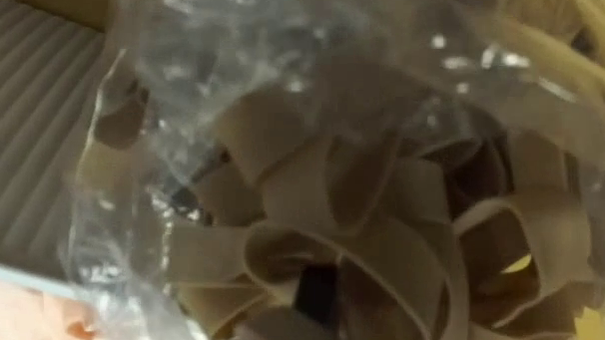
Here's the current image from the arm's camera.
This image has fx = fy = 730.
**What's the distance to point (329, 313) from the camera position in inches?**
5.3 inches

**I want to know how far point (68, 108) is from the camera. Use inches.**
10.7 inches

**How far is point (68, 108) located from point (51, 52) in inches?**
1.6 inches

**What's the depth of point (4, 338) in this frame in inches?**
14.3 inches

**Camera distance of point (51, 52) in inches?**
11.8 inches

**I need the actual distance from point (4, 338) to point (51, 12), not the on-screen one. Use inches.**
6.0 inches

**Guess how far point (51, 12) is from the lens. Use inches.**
13.0 inches

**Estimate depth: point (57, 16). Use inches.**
13.0 inches

